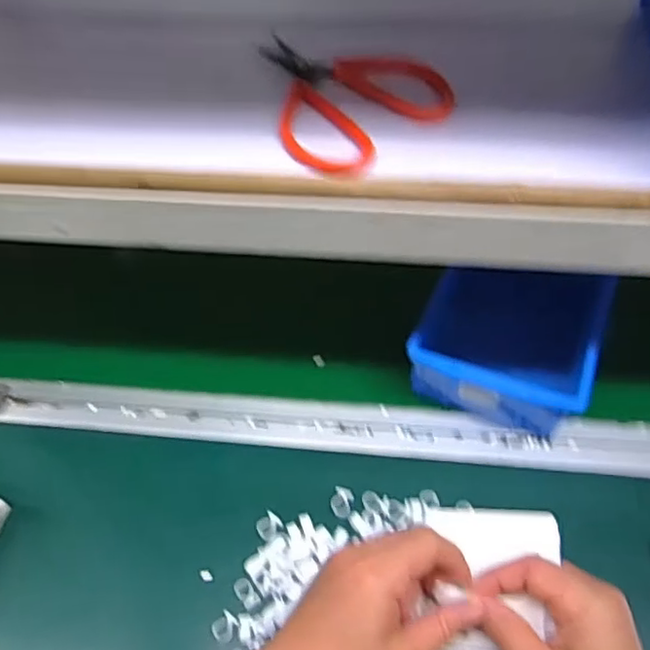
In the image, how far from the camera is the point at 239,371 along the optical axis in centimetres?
70.3

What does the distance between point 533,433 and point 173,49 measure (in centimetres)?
48.2

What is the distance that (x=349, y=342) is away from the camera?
69.9 centimetres

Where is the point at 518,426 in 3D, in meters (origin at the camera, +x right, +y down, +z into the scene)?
(0.156, 0.085, 0.509)

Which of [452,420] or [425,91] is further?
[452,420]

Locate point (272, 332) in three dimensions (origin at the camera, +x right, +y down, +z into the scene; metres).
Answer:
(-0.058, 0.013, 0.701)

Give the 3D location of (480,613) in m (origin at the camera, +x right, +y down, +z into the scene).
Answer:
(0.086, 0.161, 0.331)

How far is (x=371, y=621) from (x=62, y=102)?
21.01 inches

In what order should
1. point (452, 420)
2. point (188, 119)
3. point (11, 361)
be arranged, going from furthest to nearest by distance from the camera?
1. point (188, 119)
2. point (11, 361)
3. point (452, 420)

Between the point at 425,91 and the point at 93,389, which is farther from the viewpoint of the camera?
the point at 93,389

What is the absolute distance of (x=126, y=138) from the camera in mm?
645

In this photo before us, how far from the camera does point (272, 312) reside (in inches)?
27.46

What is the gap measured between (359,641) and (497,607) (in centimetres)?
9.0

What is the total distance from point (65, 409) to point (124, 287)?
0.543 ft

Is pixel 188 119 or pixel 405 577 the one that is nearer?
pixel 405 577

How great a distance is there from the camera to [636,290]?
617 millimetres

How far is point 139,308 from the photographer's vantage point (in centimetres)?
66.6

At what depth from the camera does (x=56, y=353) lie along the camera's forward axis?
0.63 meters

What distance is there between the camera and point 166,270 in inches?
26.28

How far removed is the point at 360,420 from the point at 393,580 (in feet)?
0.72

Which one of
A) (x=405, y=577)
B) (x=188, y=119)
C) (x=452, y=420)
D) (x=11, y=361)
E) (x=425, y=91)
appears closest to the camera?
(x=405, y=577)

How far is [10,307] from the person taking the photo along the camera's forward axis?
0.59 meters

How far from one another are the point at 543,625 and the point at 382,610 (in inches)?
4.06
